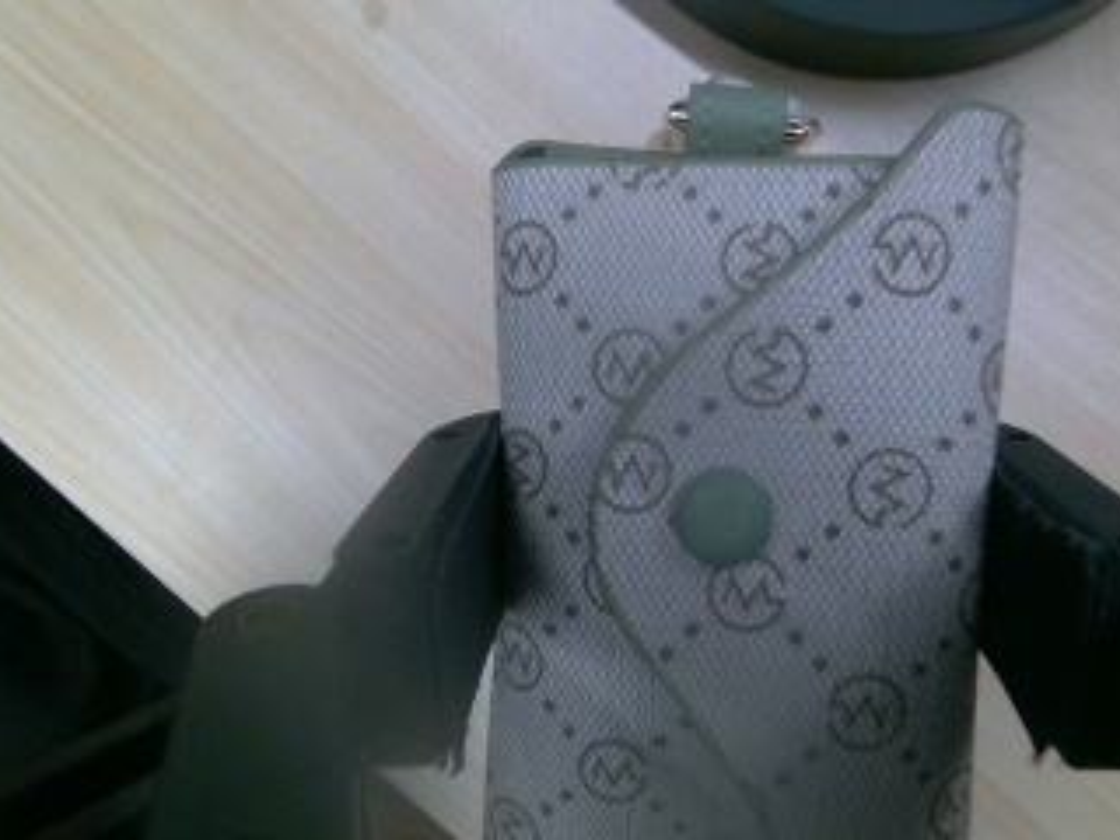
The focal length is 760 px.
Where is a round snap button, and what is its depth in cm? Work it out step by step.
Position in the image: (722, 516)
Endpoints: (670, 518), (771, 518)
Size in pixels = 771 - 670 = 101 px
Actual size ~ 1.0 cm
Distance = focal length * actual size / size in pixels = 760 * 1.0 / 101 = 7.5 cm
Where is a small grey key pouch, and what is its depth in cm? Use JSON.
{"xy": [750, 435], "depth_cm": 7.6}
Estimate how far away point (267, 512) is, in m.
0.20
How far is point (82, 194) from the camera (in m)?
0.19
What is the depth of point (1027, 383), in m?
0.17
